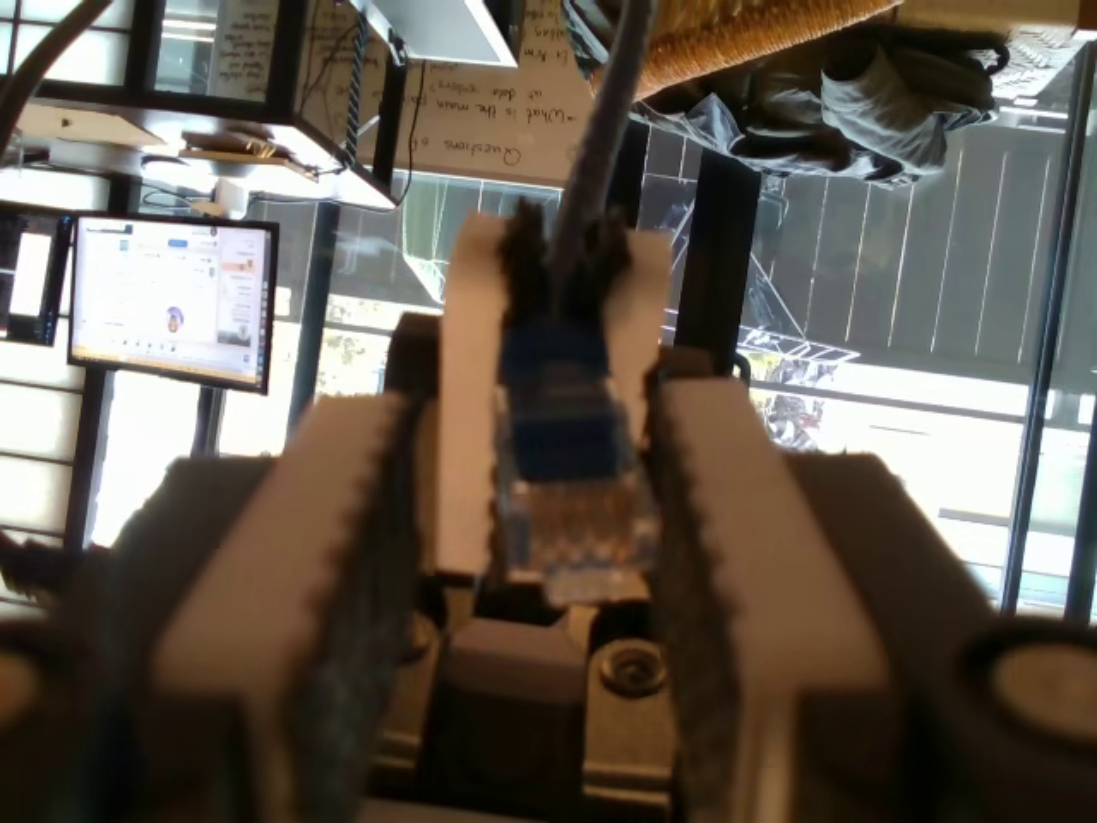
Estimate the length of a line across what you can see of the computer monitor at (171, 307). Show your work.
Real size ≈ 32.5 cm
Opposite edges: (167, 375), (177, 221)
Size in the image = √((177 − 167)² + (375 − 221)²) = 154 px
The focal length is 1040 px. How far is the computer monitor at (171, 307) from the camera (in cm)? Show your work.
Distance from the camera = focal length × real size ÷ size in the image = 1040 × 32.5 ÷ 154 = 219.5 cm
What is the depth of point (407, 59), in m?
2.142
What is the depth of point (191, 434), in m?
2.769
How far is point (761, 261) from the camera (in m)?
3.366
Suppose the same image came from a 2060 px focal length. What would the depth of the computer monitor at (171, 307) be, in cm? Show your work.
Distance from the camera = focal length × real size ÷ size in the image = 2060 × 32.5 ÷ 154 = 434.7 cm
